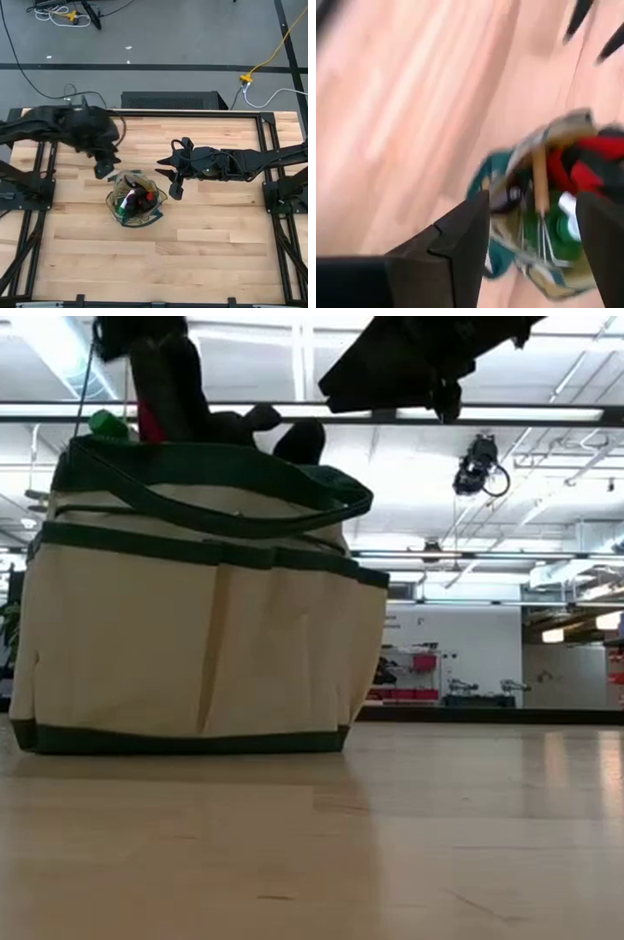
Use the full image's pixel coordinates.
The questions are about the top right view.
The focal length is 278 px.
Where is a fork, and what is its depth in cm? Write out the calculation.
Position in the image: (539, 179)
Edge pixels: (532, 160), (556, 266)
Size in the image = √((556 − 532)² + (266 − 160)²) = 109 px
True size ≈ 10.1 cm
Depth = focal length × true size ÷ size in the image = 278 × 10.1 ÷ 109 = 25.8 cm
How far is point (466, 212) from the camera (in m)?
0.084
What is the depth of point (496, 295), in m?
0.360
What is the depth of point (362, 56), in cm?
40.5
